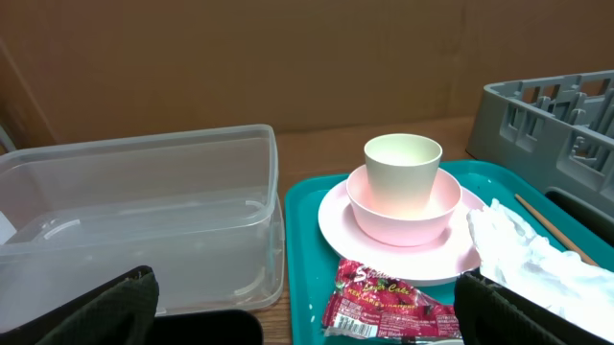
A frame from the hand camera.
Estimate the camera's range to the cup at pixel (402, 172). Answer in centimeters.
about 29.2 centimeters
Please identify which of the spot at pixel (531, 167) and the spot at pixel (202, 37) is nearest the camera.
the spot at pixel (531, 167)
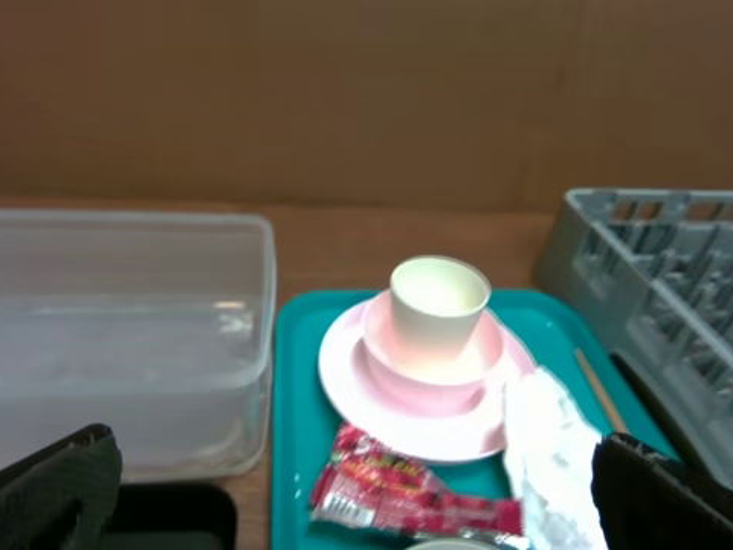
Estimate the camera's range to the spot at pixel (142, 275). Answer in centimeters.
about 44.9 centimeters
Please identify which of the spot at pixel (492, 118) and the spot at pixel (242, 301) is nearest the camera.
the spot at pixel (242, 301)
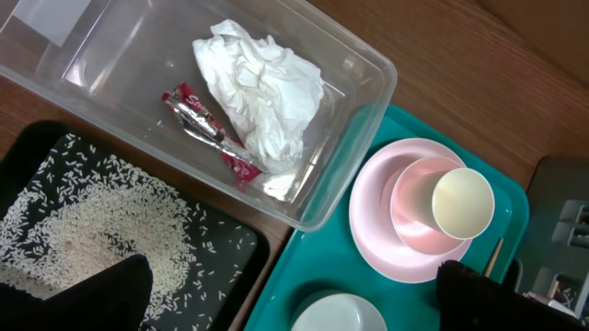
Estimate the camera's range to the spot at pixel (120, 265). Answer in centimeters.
about 8.2 centimeters
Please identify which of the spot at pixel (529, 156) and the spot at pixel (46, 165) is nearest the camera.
the spot at pixel (46, 165)
